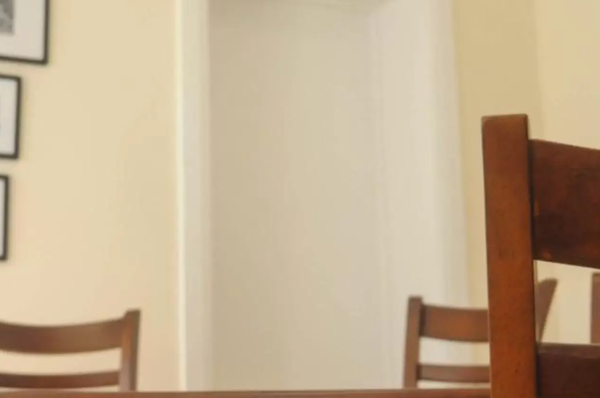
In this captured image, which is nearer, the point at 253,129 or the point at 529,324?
the point at 529,324

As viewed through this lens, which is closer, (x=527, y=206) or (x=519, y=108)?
(x=527, y=206)

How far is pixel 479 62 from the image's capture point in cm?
370

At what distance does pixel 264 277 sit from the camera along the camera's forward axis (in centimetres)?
343

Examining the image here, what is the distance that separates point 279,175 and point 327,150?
23cm

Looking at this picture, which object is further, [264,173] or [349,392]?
[264,173]

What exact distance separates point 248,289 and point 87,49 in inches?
38.4

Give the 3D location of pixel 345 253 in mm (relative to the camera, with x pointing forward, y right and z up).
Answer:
(3628, 158, -193)

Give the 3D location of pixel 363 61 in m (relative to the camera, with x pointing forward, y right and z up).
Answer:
(3.81, 0.23, 0.51)

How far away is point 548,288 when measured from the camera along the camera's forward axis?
1969mm

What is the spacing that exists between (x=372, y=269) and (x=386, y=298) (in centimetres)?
12

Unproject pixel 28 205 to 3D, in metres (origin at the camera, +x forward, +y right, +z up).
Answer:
(2.80, -0.76, -0.02)

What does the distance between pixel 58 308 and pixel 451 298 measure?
1.33m

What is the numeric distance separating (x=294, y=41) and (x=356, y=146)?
440 millimetres

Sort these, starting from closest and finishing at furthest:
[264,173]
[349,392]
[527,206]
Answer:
[527,206]
[349,392]
[264,173]

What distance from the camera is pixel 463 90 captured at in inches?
143

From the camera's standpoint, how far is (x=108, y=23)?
3006 mm

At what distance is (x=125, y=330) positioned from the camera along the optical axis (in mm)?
2352

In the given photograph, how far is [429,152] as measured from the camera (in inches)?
140

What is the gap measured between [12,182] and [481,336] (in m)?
1.37

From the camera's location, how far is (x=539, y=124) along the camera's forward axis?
3814 millimetres

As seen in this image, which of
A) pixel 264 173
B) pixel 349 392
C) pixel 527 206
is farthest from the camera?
pixel 264 173

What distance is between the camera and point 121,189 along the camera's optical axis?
2944 mm
